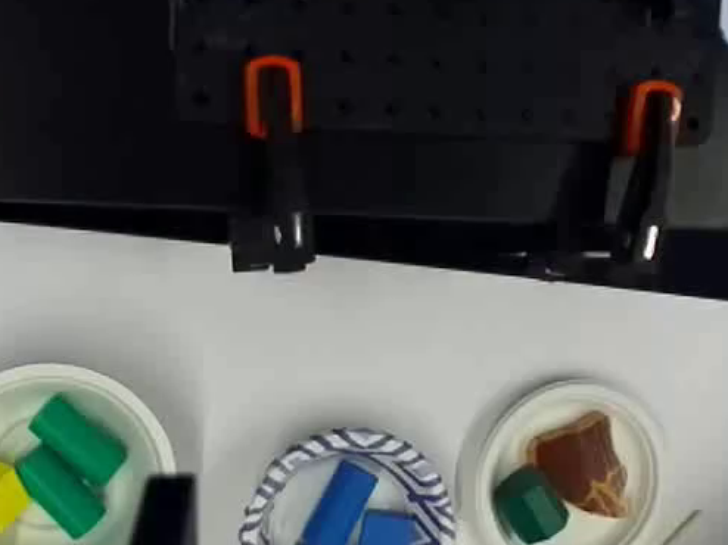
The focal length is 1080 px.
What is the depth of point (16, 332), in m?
0.699
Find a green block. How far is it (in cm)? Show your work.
Position in the image: (532, 511)
Edges: (506, 477), (549, 537)
Apparent span = sqrt((549 - 506)**2 + (537 - 477)**2) = 74 px
True span ~ 5.1 cm
Distance from the camera = focal length * true span / apparent span = 1080 * 5.1 / 74 = 74.4 cm
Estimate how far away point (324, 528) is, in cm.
73.7
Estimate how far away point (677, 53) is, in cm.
64.5
